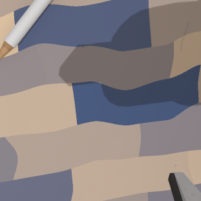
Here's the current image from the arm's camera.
Prompt: From the camera, how far is the surface at [92, 42]? No need to be exact.
Response: Its depth is about 207 mm.

Prompt: what depth is the surface at [24, 98] at
No need to be exact.
Response: I'd say 203 mm.

Prompt: From the camera, how far is the surface at [29, 181]? No need to be exact.
Response: Around 216 mm.

